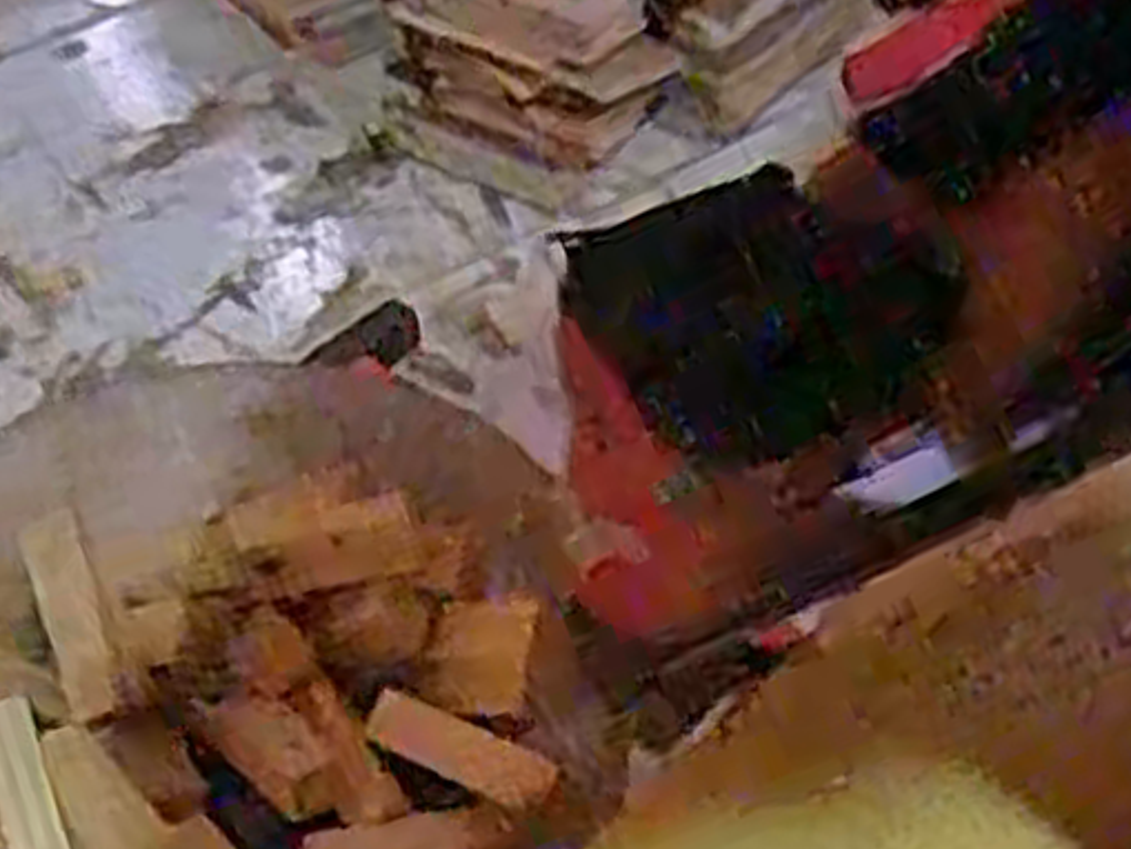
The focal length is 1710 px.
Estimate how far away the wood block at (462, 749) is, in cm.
59.9
